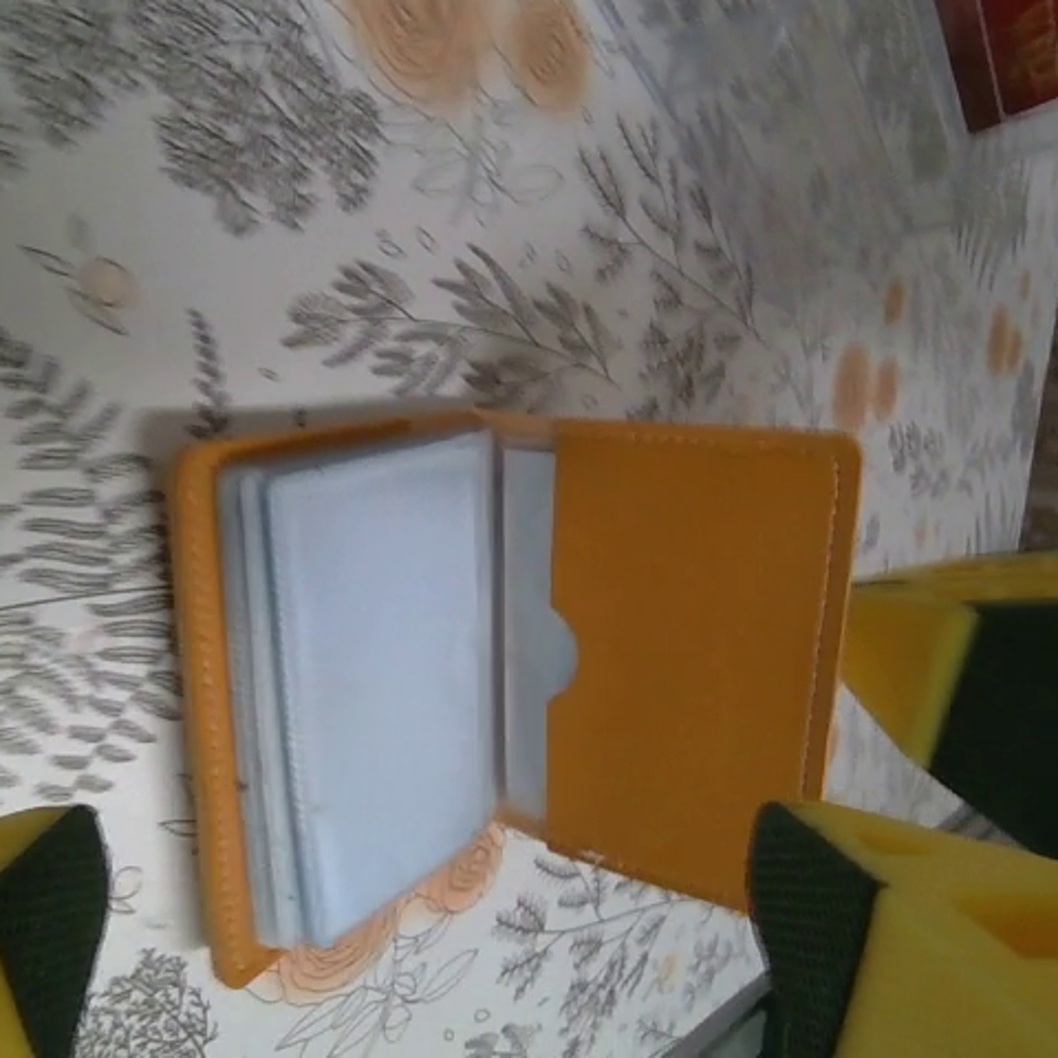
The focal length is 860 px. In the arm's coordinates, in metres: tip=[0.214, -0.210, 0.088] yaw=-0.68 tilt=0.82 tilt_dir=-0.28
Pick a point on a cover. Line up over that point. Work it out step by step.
Cover: pixel (691, 640)
Going straight down, the gripper lands at: (115, 684)
Gap right in the image ≈ 0.093 m
Gap up in the image ≈ -0.001 m
Image right, in the arm's axes = (cos(yaw), sin(yaw)) = (cos(-0.68), sin(-0.68)) = (0.778, -0.629)
Image up, in the arm's axes = (-sin(yaw), cos(yaw)) = (0.629, 0.778)
Move = gap right × image right + gap up × image up = 0.093 × (0.778, -0.629) + (-0.001) × (0.629, 0.778) = (0.072, -0.059) m
Goal = tip + move = (0.214, -0.210) + (0.072, -0.059) = (0.286, -0.269) m
Length of the move = √(0.072² + (-0.059)²) = 0.093 m
Lined up before moving (within 0.02 m)? 0.093 ≥ 0.02, so no
